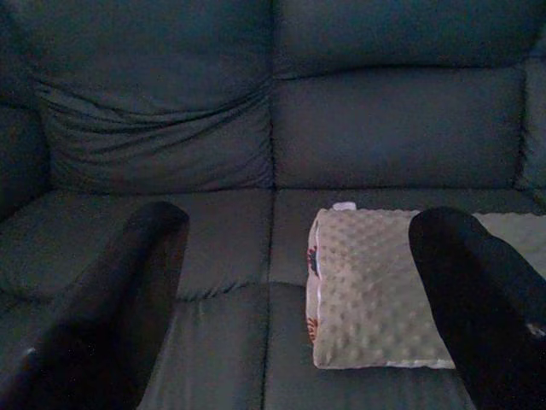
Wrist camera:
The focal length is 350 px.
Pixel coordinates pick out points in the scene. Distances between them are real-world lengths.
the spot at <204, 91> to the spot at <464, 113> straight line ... 528 mm
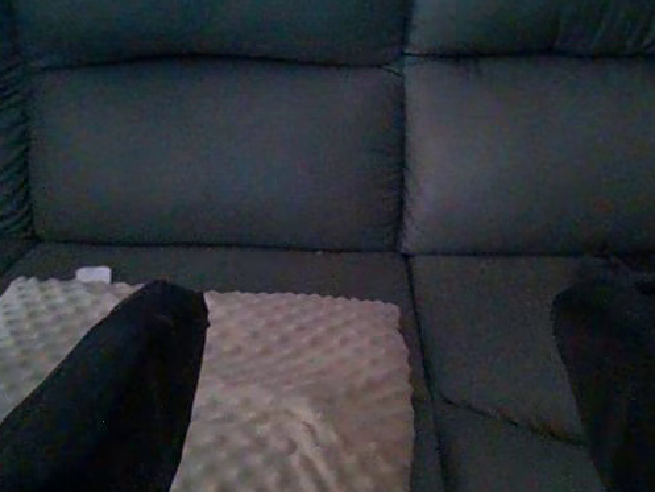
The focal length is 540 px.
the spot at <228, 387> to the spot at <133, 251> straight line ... 364 mm
